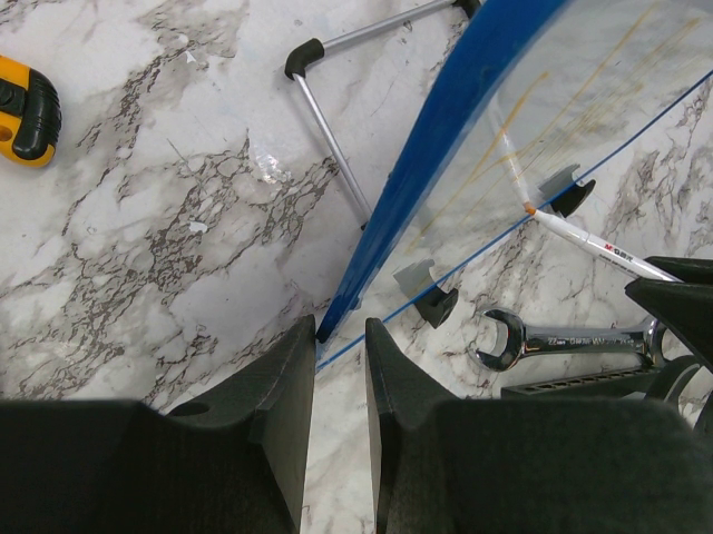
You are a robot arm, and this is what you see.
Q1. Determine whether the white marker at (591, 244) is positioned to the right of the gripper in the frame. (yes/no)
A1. Yes.

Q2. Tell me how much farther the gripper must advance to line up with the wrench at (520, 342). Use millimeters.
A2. Around 69 millimeters.

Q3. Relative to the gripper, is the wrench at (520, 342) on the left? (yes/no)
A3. No.

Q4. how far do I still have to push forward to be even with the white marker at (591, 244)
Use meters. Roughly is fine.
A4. Around 0.07 meters.

